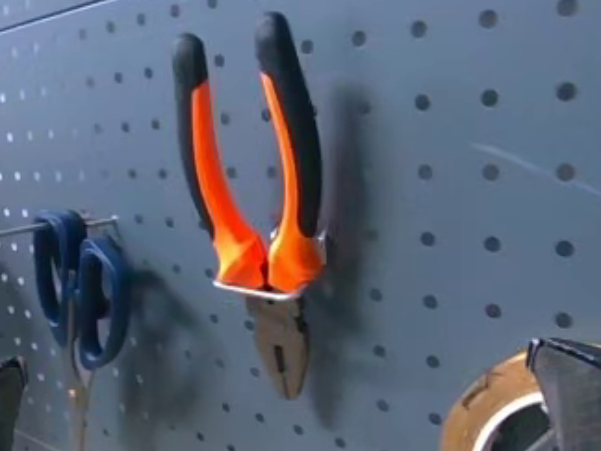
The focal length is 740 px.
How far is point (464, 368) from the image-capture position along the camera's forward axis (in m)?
0.27

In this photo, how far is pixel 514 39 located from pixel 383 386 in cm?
13.9

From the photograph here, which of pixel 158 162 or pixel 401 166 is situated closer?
pixel 401 166

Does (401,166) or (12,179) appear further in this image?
(12,179)

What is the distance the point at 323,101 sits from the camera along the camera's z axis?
277 mm

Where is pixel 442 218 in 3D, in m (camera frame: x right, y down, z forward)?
(0.049, -0.002, 0.259)

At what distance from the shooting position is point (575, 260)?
0.770 ft

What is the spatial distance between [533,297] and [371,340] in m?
0.07

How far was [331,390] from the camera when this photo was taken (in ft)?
1.02

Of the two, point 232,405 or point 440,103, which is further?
point 232,405

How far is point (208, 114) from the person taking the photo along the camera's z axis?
27.1 cm

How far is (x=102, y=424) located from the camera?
44.8cm

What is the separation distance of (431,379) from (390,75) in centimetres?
11.3

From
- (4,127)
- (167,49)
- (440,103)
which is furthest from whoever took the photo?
(4,127)

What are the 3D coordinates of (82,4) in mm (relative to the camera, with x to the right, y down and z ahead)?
(-110, -111, 365)

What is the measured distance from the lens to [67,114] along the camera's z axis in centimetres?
39.2

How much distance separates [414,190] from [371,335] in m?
0.06

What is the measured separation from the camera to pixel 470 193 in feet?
0.82

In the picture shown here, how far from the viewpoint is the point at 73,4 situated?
14.50 inches

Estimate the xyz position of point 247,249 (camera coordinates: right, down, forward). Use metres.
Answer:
(-0.020, 0.009, 0.275)

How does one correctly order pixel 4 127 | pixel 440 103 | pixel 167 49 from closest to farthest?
pixel 440 103 → pixel 167 49 → pixel 4 127

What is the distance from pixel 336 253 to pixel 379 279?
2.1cm
